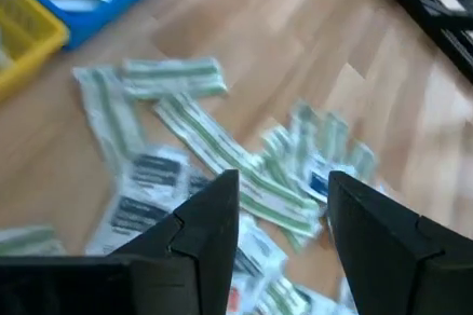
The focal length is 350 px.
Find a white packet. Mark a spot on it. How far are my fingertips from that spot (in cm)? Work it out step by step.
Where the fingertips would meet: pixel (285, 190), depth ≈ 11.0 cm
White packet: pixel (153, 181), depth ≈ 25.0 cm
Forward = object depth − fingertip depth = 25.0 − 11.0 = 14.0 cm
Right of the fingertips ≈ -8.1 cm
Down from the fingertips ≈ 1.9 cm
Distance = √(forward² + right² + down²) = √(14.0² + (-8.1)² + 1.9²) = 16.3 cm
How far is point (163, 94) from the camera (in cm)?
27.9
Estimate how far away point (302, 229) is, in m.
0.302
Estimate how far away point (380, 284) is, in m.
0.071
